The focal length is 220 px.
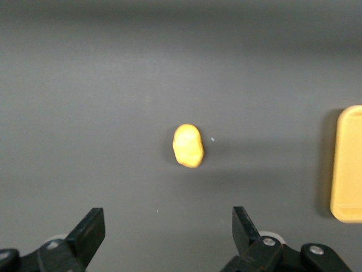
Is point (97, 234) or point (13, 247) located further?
point (13, 247)

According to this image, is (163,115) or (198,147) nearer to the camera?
(198,147)

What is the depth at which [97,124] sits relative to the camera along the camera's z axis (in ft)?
1.646

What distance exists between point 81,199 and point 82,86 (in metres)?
0.269

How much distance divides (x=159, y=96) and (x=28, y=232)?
476mm

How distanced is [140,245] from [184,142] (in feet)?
0.977

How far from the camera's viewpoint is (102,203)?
1.749 ft

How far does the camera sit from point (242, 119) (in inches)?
19.47

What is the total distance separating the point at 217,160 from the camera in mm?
511

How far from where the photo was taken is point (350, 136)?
0.492 metres

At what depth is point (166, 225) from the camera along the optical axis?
21.25 inches

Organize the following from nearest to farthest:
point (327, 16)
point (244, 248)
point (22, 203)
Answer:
point (244, 248) < point (327, 16) < point (22, 203)

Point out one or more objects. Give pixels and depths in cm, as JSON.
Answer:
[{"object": "potato", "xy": [187, 146], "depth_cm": 45.5}]

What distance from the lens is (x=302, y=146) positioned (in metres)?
0.502

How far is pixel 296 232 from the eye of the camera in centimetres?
53.6

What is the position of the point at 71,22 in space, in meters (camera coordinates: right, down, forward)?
(-0.239, -0.249, 0.467)

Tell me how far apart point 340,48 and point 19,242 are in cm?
88.7

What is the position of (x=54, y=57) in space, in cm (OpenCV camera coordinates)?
(-28.3, -17.7, 47.9)
